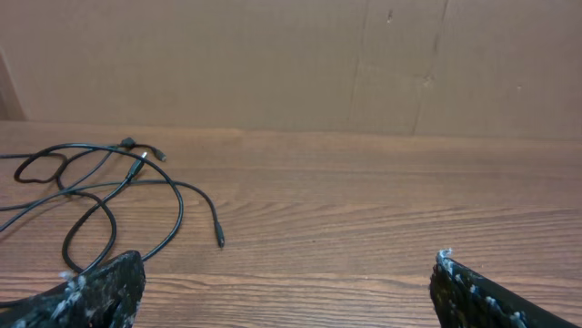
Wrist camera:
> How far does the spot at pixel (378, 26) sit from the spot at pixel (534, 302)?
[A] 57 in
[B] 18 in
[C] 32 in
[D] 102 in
[B]
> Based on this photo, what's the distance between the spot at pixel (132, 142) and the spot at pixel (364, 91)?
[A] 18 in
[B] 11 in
[A]
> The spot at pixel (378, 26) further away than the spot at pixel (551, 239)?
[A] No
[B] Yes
[B]
